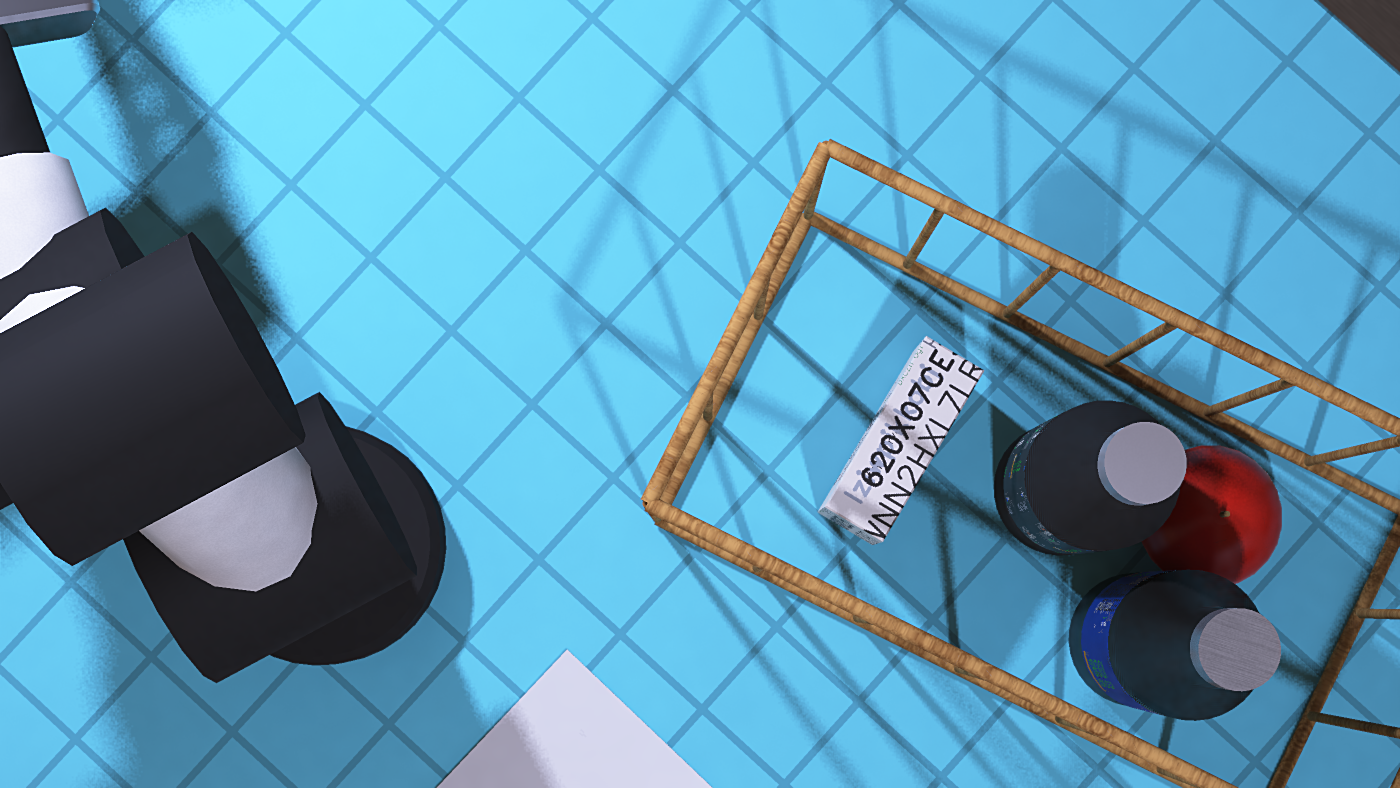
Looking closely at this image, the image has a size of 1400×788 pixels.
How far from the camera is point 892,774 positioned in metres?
1.167

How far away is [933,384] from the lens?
3.637ft

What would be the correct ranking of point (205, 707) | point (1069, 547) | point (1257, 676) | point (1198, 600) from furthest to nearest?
point (205, 707) > point (1069, 547) > point (1198, 600) > point (1257, 676)

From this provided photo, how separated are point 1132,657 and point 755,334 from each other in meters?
0.249

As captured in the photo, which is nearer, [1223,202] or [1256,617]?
[1256,617]

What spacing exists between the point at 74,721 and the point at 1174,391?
0.518 metres

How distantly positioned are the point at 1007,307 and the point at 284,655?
355 millimetres

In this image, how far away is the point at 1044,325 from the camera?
1176mm

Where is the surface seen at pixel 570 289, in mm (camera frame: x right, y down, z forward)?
(-59, -48, 1185)

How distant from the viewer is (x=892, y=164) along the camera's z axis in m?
1.189

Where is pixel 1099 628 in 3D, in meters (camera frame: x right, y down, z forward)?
(0.167, 0.098, 1.083)

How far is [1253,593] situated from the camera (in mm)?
1173

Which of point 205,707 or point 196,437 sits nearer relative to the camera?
point 196,437

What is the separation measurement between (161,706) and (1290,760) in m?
0.507

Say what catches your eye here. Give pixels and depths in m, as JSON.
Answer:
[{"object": "bottle", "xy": [1172, 643], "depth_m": 0.990}]

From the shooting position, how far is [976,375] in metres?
1.109

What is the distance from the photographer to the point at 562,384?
1181 millimetres

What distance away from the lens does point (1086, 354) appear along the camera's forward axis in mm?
1174
